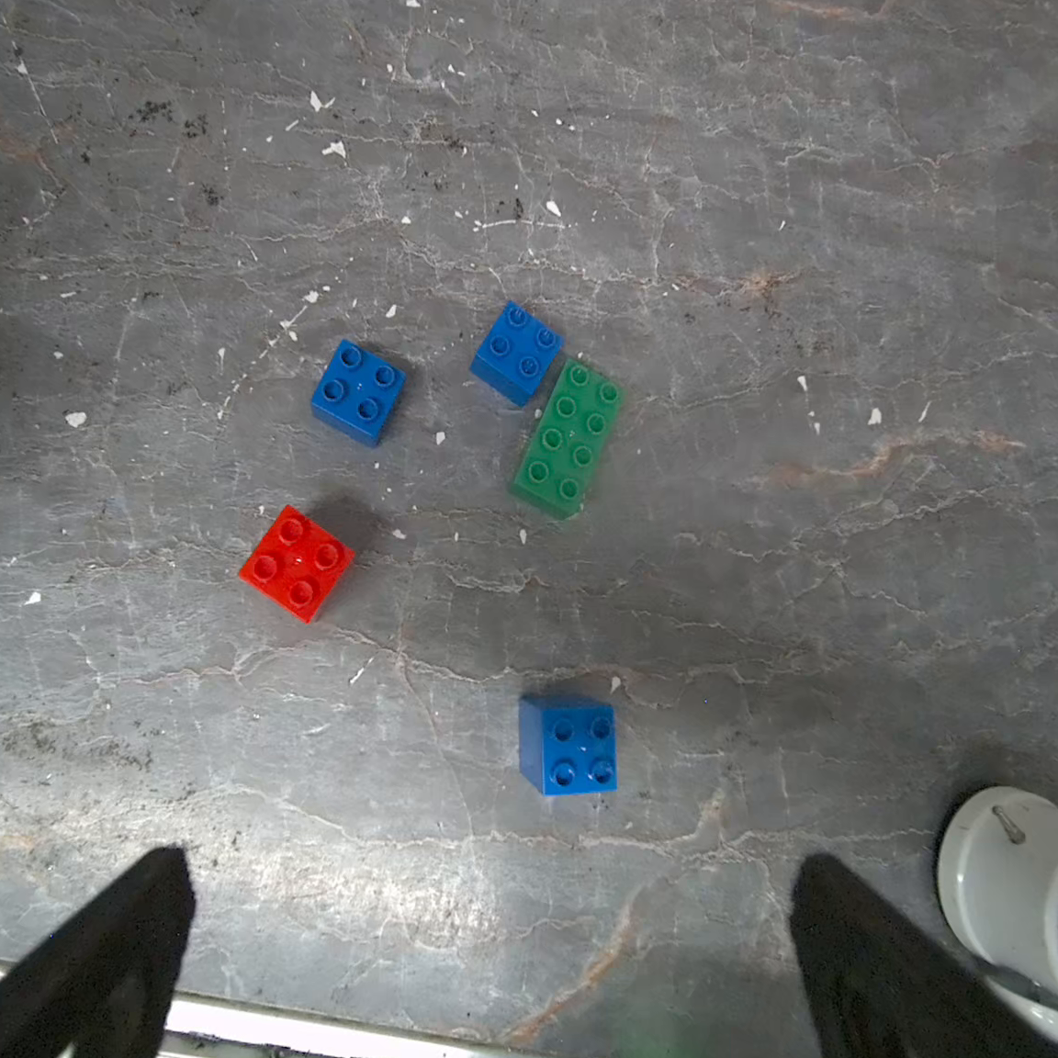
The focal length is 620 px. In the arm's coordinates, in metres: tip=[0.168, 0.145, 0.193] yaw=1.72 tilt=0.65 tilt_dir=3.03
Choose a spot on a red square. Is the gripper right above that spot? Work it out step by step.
Red square: pixel (297, 563)
Where the gripper would land: (422, 720)
Error right in the image ≈ -0.053 m
Error up in the image ≈ 0.060 m
Image right, in the arm's axes = (cos(yaw), sin(yaw)) = (cos(1.72), sin(1.72)) = (-0.149, 0.989)
Image up, in the arm's axes = (-sin(yaw), cos(yaw)) = (-0.989, -0.149)
Move = error right × image right + error up × image up = -0.053 × (-0.149, 0.989) + 0.060 × (-0.989, -0.149) = (-0.051, -0.061) m
Target = tip + move = (0.168, 0.145) + (-0.051, -0.061) = (0.117, 0.084) m
Length of the move = √((-0.051)² + (-0.061)²) = 0.080 m
Lined up (within 0.02 m)? 0.080 ≥ 0.02, so no
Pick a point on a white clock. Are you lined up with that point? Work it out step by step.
White clock: pixel (1056, 900)
Where the gripper would land: (422, 720)
Error right in the image ≈ 0.273 m
Error up in the image ≈ -0.067 m
Image right, in the arm's axes = (cos(yaw), sin(yaw)) = (cos(1.72), sin(1.72)) = (-0.149, 0.989)
Image up, in the arm's axes = (-sin(yaw), cos(yaw)) = (-0.989, -0.149)
Move = error right × image right + error up × image up = 0.273 × (-0.149, 0.989) + (-0.067) × (-0.989, -0.149) = (0.026, 0.280) m
Target = tip + move = (0.168, 0.145) + (0.026, 0.280) = (0.194, 0.425) m
Length of the move = √(0.026² + 0.280²) = 0.281 m
Lined up (within 0.02 m)? 0.281 ≥ 0.02, so no
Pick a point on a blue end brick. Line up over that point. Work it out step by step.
Blue end brick: pixel (566, 727)
Where the gripper would land: (422, 720)
Error right in the image ≈ 0.055 m
Error up in the image ≈ 0.001 m
Image right, in the arm's axes = (cos(yaw), sin(yaw)) = (cos(1.72), sin(1.72)) = (-0.149, 0.989)
Image up, in the arm's axes = (-sin(yaw), cos(yaw)) = (-0.989, -0.149)
Move = error right × image right + error up × image up = 0.055 × (-0.149, 0.989) + 0.001 × (-0.989, -0.149) = (-0.009, 0.054) m
Target = tip + move = (0.168, 0.145) + (-0.009, 0.054) = (0.159, 0.199) m
Length of the move = √((-0.009)² + 0.054²) = 0.055 m
Lined up before the move (within 0.02 m)? 0.055 ≥ 0.02, so no
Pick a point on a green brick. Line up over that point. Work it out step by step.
Green brick: pixel (578, 418)
Where the gripper would land: (422, 720)
Error right in the image ≈ 0.067 m
Error up in the image ≈ 0.129 m
Image right, in the arm's axes = (cos(yaw), sin(yaw)) = (cos(1.72), sin(1.72)) = (-0.149, 0.989)
Image up, in the arm's axes = (-sin(yaw), cos(yaw)) = (-0.989, -0.149)
Move = error right × image right + error up × image up = 0.067 × (-0.149, 0.989) + 0.129 × (-0.989, -0.149) = (-0.138, 0.047) m
Target = tip + move = (0.168, 0.145) + (-0.138, 0.047) = (0.030, 0.192) m
Length of the move = √((-0.138)² + 0.047²) = 0.146 m
Lined up before the move (within 0.02 m)? 0.146 ≥ 0.02, so no
